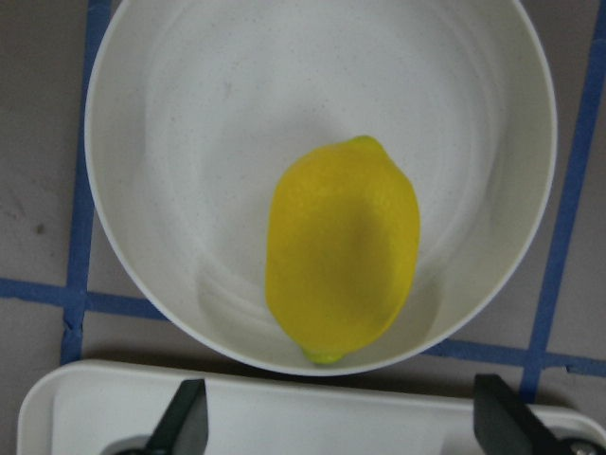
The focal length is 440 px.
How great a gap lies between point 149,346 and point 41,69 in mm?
140

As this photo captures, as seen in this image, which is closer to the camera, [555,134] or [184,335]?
[555,134]

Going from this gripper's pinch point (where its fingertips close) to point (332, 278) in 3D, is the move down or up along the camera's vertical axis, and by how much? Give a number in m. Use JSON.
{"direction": "up", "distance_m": 0.041}

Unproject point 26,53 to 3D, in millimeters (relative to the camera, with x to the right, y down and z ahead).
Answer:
(-128, -77, 197)

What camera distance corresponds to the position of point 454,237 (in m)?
0.212

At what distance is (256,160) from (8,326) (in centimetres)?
14.7

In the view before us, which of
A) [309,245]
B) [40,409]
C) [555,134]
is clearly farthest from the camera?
[40,409]

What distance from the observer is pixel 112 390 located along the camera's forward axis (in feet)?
0.717

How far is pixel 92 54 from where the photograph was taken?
19.8cm

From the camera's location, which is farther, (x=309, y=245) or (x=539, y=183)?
(x=539, y=183)

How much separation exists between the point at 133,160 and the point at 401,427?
188 mm

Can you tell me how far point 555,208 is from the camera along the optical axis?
0.218 m

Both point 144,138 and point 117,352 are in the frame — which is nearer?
point 144,138

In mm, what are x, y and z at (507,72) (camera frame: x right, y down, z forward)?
(88, -67, 194)

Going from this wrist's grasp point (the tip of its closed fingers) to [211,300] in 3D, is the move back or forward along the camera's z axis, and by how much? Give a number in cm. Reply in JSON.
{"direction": "forward", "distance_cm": 4.4}

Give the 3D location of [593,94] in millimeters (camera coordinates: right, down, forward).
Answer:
(138, -63, 211)

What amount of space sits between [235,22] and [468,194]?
13.4cm

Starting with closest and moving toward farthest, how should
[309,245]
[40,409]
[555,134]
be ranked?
[309,245] < [555,134] < [40,409]

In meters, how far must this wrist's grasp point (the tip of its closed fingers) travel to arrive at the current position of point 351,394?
0.065

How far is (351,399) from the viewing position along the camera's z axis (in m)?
0.226

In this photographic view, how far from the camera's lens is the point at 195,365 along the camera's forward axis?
22.2 centimetres

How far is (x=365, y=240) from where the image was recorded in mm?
156

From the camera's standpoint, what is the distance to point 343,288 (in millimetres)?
159

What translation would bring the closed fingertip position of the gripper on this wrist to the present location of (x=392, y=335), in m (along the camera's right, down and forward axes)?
(0.028, -0.008, 0.045)

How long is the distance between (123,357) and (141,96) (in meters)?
0.128

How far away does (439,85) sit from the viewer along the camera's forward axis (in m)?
0.203

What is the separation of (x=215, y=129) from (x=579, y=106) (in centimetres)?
17.5
